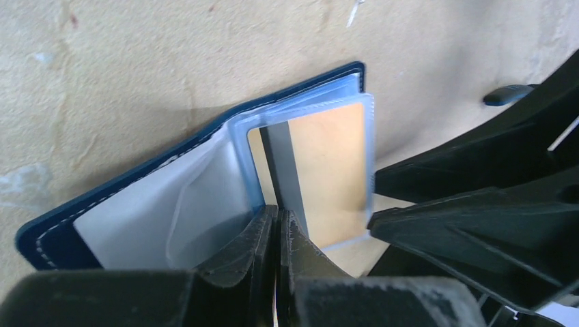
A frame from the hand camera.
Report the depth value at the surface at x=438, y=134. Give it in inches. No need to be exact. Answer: ~10 inches
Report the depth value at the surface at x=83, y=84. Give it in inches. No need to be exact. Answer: ~4 inches
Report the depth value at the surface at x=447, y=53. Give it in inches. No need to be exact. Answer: ~8 inches
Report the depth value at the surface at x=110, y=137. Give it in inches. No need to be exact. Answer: ~4 inches
